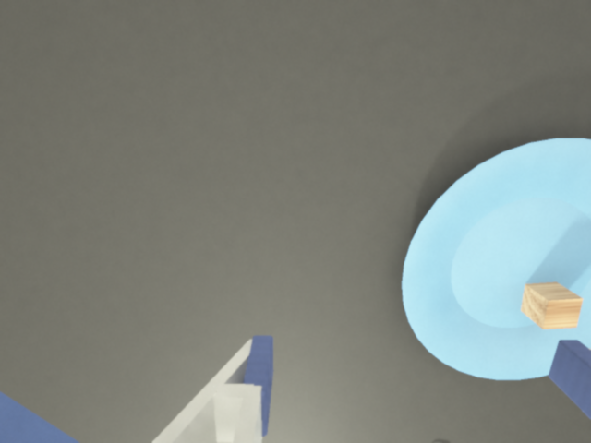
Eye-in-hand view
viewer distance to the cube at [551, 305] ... 9.1 inches.
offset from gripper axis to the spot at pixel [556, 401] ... Right 8.4 inches and down 7.6 inches.
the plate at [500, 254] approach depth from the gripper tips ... 6.3 inches.
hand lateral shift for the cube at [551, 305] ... Right 6.2 inches.
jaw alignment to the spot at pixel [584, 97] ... Right 6.5 inches and up 3.0 inches.
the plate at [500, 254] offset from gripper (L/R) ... Right 5.0 inches.
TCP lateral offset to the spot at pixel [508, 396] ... Right 6.6 inches.
